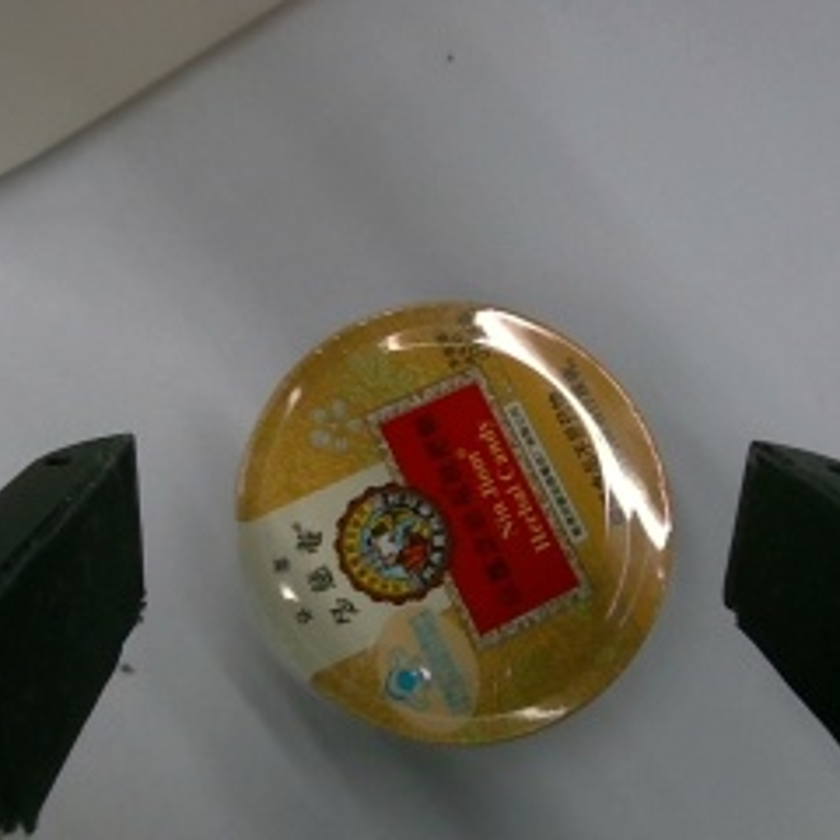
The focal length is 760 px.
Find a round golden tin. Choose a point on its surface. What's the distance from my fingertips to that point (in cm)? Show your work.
Where the fingertips would meet: pixel (419, 463), depth ≈ 11.2 cm
Round golden tin: pixel (456, 526), depth ≈ 12.2 cm
Forward = object depth - fingertip depth = 12.2 - 11.2 = 1.0 cm
Right of the fingertips ≈ 0.7 cm
Down from the fingertips ≈ 1.1 cm
Straight-line distance = √(forward² + right² + down²) = √(1.0² + 0.7² + 1.1²) = 1.6 cm
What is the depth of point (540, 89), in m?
0.170
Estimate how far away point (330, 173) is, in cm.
16.1
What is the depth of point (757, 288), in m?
0.165
